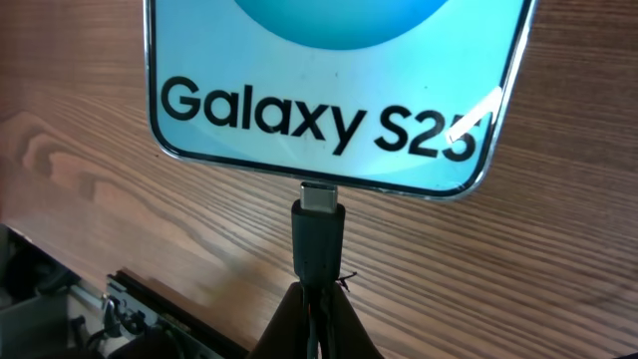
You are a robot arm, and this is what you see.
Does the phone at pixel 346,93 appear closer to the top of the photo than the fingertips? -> Yes.
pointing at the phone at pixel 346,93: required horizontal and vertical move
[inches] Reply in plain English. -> In the wrist camera view, aligning the jaws with the phone at pixel 346,93 takes a move of 0.2 inches to the right and 2.4 inches up.
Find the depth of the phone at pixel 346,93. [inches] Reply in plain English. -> The photo places the phone at pixel 346,93 at a depth of 2.4 inches.
